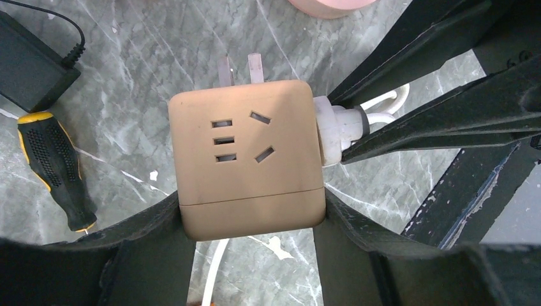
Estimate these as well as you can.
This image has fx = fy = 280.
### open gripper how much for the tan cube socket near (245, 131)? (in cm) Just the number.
5.4

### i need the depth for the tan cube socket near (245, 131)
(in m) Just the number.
0.102

